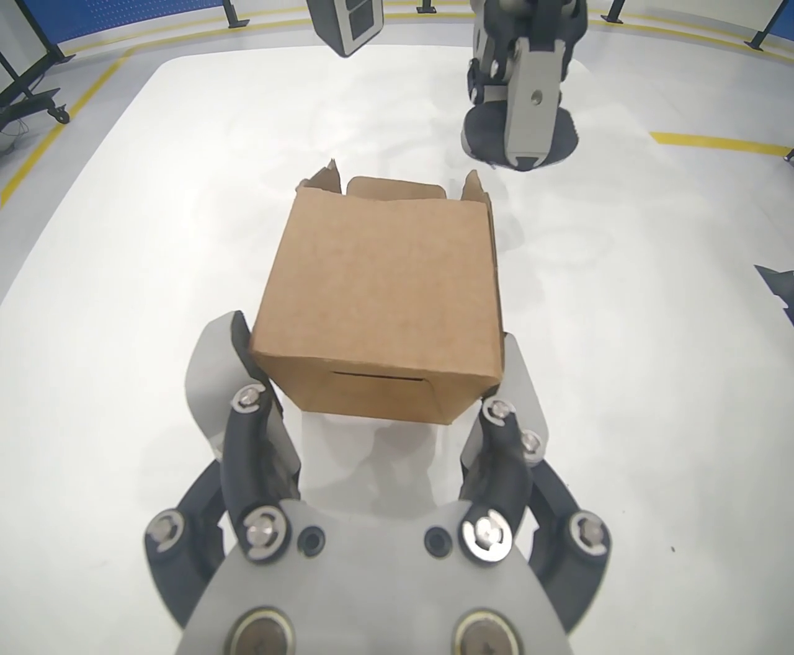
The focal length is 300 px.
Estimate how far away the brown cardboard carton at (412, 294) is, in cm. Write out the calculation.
True span ≈ 7.8 cm
Edge pixels: (267, 284), (499, 300)
Span in the image = sqrt((499 - 267)^2 + (300 - 284)^2) = 233 px
Depth = focal length * true span / span in the image = 300 * 7.8 / 233 = 10.0 cm
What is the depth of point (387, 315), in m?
0.094
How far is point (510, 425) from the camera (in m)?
0.082
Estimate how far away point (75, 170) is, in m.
1.297
